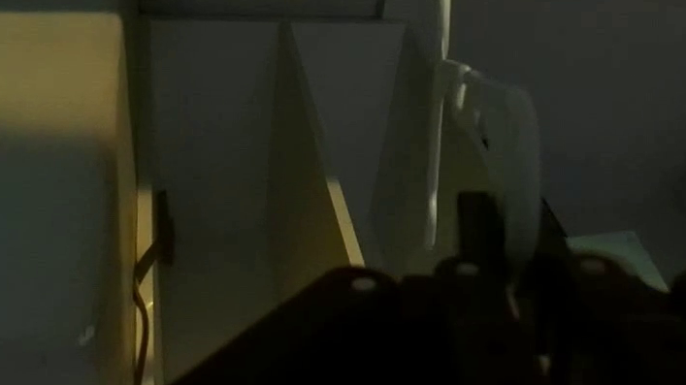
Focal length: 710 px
Is the spot at <169, 222> further back in the scene than the upright divider at <307, 182>? (Y/N)
Y
Is the spot at <69, 185> further back in the scene than the spot at <679, 235>? (Y/N)
N
Is the spot at <109, 219> further back in the scene than the spot at <364, 247>? (Y/N)
N
